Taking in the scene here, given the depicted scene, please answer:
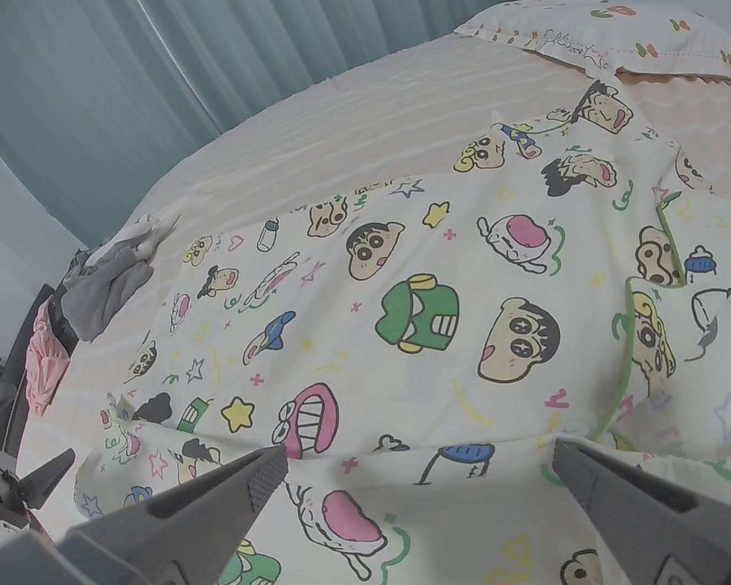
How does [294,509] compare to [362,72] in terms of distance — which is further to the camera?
[362,72]

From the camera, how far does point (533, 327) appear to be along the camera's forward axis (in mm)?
122

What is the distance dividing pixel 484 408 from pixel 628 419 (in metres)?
0.065

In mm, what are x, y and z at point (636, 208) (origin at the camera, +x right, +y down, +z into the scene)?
(163, -55, 123)

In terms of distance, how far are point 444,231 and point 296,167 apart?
30.7cm

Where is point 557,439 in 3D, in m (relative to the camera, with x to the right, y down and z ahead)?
(0.069, 0.054, 0.081)

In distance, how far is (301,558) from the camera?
4.11 inches

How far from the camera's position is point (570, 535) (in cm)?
6.8

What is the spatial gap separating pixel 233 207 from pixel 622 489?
1.613 ft

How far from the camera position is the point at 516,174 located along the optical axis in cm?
18.4

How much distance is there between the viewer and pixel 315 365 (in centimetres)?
17.3

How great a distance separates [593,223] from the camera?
13.0 cm

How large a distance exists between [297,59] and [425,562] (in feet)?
5.271

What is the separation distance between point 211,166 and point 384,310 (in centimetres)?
83.0

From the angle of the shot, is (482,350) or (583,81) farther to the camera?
(583,81)

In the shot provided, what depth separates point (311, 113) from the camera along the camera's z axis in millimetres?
629

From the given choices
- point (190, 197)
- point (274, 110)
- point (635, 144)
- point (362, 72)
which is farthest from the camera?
point (274, 110)

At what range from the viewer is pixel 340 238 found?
0.222 m

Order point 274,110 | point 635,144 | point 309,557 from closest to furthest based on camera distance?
1. point 309,557
2. point 635,144
3. point 274,110

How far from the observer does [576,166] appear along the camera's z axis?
15.3cm

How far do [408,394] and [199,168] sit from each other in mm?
1010

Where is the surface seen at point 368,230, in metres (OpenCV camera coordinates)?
(0.002, -0.047, 0.217)

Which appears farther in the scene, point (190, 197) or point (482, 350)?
point (190, 197)
